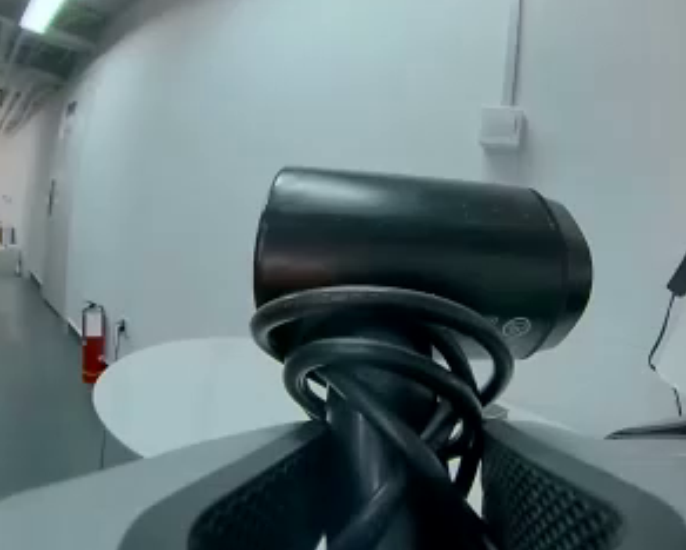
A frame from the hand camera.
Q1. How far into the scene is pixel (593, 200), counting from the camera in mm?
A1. About 569mm

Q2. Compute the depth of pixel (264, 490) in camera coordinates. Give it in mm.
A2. About 83mm

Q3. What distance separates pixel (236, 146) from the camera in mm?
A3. About 1221mm

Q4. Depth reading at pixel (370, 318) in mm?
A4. About 106mm

